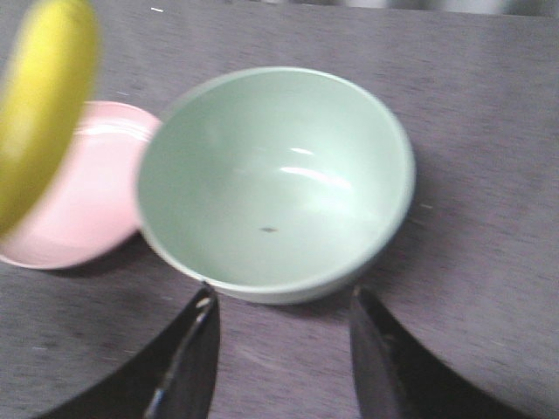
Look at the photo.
Prompt: Quick one: the point at column 458, row 154 nearer the lens than the point at column 392, row 269? Yes or no?
Response: No

Prompt: Is the point at column 205, row 313 further away from the camera than the point at column 184, row 113? Yes or no?
Response: No

Prompt: What's the straight distance from the point at column 337, row 151 over to the point at column 187, row 244?
Response: Approximately 15.5 centimeters.

Prompt: Estimate the camera's range to the point at column 337, row 151.
Response: Maybe 38.1 centimeters.

Prompt: What's the depth to the point at column 187, row 244?
Response: 32.5 centimeters, roughly.

